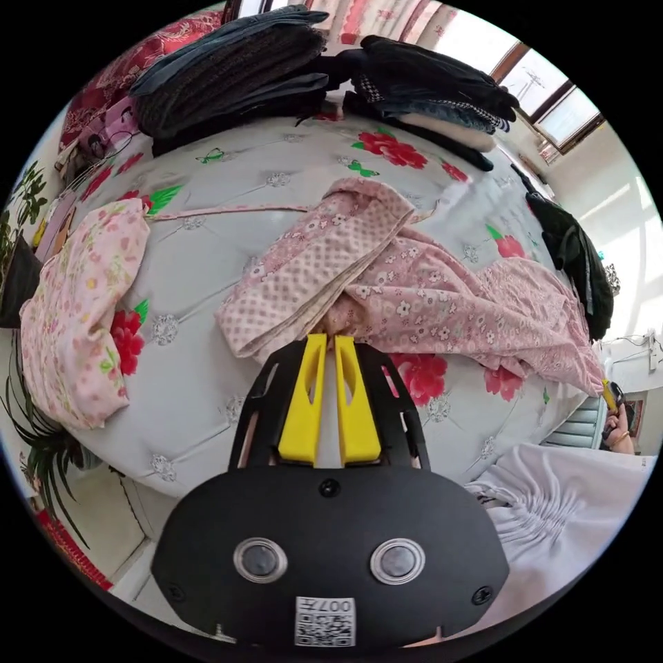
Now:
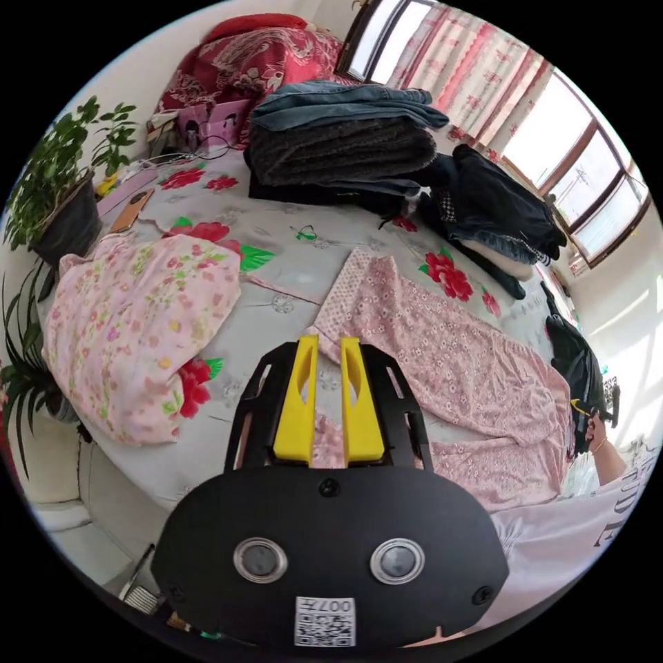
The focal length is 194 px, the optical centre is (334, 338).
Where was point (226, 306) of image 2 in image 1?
[136, 247]
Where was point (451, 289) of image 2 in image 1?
[398, 158]
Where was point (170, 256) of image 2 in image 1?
[83, 234]
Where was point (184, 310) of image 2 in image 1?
[95, 265]
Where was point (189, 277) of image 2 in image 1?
[96, 236]
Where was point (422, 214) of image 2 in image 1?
[348, 107]
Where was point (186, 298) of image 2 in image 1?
[95, 254]
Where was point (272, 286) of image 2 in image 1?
[182, 215]
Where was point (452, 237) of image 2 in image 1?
[385, 115]
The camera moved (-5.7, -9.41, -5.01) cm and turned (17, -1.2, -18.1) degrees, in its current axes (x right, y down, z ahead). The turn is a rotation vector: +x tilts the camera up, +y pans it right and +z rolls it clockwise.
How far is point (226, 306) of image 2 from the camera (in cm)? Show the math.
Same point in image 1: (136, 247)
Lens distortion: too large to triangulate
Depth ≈ 24.4 cm
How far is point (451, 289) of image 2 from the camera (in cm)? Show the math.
Same point in image 1: (398, 158)
Lens distortion: too large to triangulate
Depth ≈ 42.4 cm
